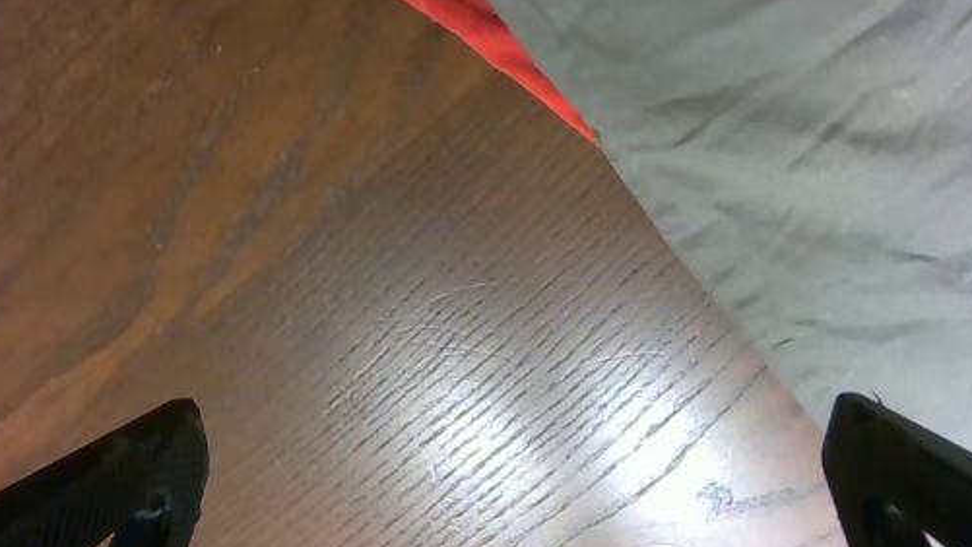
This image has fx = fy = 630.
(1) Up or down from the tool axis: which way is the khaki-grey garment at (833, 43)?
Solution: It's up.
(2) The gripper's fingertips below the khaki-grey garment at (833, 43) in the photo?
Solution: Yes.
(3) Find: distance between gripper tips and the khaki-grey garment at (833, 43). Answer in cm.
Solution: Looks like 16.6 centimetres.
